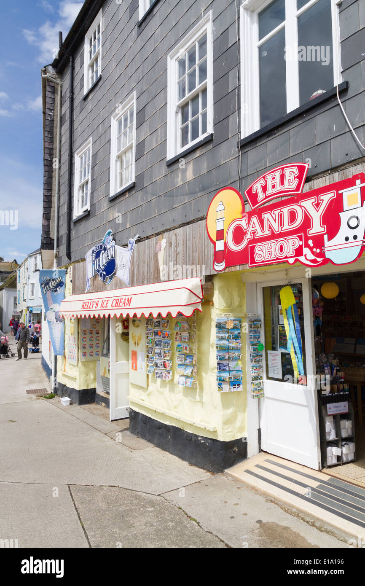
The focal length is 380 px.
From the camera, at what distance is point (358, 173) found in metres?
3.18

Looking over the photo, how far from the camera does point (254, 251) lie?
13.5 ft

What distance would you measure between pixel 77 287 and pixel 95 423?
3504mm

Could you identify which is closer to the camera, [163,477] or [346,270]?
[346,270]

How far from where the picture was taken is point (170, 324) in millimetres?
5867

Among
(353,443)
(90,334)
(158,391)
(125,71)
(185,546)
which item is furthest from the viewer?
(90,334)

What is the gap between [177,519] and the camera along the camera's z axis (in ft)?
12.5

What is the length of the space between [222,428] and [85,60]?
998 cm

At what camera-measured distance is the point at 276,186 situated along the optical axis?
3957mm

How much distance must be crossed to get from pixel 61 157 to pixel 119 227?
5383mm

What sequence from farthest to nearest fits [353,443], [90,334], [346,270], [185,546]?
1. [90,334]
2. [353,443]
3. [346,270]
4. [185,546]

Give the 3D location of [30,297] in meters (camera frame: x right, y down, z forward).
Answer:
(-14.06, 0.37, 35.56)

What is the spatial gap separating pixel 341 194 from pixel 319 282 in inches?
174

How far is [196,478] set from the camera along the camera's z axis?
4.76 meters

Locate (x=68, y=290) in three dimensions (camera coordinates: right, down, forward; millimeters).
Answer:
(-3093, -63, 10430)

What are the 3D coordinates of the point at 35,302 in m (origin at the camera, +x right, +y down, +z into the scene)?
(-13.04, 0.80, 34.12)

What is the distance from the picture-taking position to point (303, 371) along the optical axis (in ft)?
14.8

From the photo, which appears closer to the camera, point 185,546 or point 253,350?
point 185,546

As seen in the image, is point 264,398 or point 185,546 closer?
point 185,546

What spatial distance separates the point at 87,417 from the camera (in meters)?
8.18

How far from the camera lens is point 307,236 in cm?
350

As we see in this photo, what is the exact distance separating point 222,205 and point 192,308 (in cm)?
133

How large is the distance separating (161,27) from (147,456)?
701 cm
